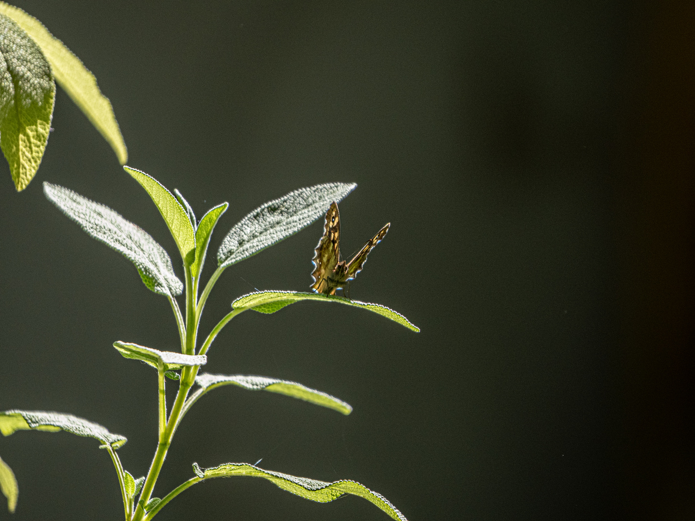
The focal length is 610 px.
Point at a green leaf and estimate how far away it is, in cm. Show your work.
Location: (295, 296)
Opposite edges: (234, 301), (419, 328)
Span in pixels = sqrt((419 - 234)**2 + (328 - 301)**2) = 187 px
Actual span ~ 4.5 cm
Depth = focal length * actual span / span in pixels = 610 * 4.5 / 187 = 14.7 cm
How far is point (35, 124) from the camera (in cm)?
9.2
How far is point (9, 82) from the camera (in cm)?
9.2
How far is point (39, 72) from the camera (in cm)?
9.2
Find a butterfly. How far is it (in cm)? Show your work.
Location: (331, 255)
Opposite edges: (322, 292), (337, 205)
Span in pixels = sqrt((337 - 322)**2 + (292 - 205)**2) = 88 px
Actual span ~ 2.8 cm
Depth = focal length * actual span / span in pixels = 610 * 2.8 / 88 = 19.4 cm
